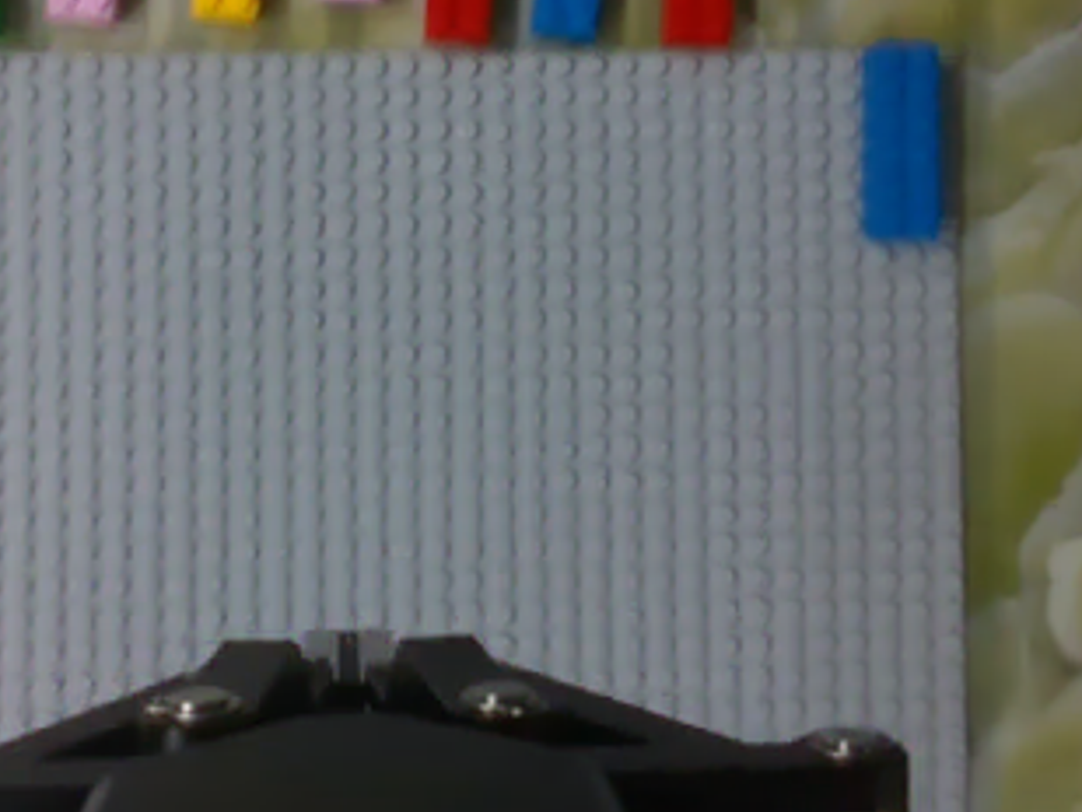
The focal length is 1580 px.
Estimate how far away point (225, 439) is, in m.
0.38
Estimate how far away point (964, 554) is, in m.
0.38
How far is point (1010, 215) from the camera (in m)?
0.39
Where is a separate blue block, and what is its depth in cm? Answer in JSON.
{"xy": [905, 120], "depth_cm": 37.6}
